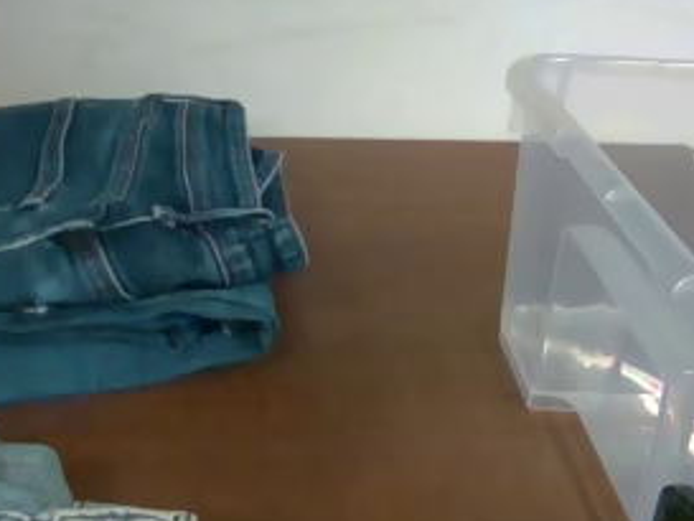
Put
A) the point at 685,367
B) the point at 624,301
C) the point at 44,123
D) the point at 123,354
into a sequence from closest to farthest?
the point at 685,367, the point at 624,301, the point at 123,354, the point at 44,123

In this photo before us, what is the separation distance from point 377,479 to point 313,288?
0.139 m

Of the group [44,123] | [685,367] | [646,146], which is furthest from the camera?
[44,123]

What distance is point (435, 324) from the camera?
0.438 meters

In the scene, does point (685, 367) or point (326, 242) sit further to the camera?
point (326, 242)

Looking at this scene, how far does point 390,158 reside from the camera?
0.611 m

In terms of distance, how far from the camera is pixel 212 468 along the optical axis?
33.4 centimetres

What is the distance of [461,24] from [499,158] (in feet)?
0.335

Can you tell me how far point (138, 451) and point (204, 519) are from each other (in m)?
0.045

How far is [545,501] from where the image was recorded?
34.1 cm

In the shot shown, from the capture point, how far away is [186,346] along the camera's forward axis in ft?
1.238

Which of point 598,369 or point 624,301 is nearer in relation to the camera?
point 624,301

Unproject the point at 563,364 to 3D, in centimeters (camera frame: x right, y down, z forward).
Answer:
(9.3, 4.5, 37.3)

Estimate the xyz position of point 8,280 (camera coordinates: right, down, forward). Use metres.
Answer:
(-0.146, 0.009, 0.343)

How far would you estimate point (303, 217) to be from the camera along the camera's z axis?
20.61 inches

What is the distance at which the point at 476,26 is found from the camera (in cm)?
61.2

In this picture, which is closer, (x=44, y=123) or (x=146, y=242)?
(x=146, y=242)

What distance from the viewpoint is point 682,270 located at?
231 millimetres

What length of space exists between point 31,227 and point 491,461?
230 mm

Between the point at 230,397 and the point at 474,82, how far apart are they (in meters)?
0.358

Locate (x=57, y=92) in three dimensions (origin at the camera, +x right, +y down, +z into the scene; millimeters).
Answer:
(-215, -124, 588)

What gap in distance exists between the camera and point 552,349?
0.374 meters

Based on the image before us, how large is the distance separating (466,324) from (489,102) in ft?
0.849
